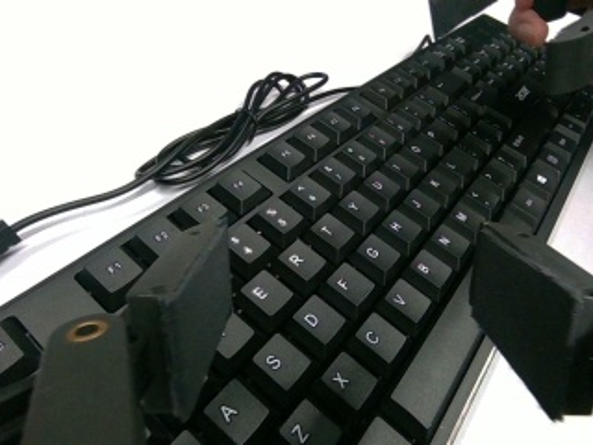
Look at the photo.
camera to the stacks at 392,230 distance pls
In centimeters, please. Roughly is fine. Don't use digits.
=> Stacks not found.
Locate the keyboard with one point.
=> 369,214
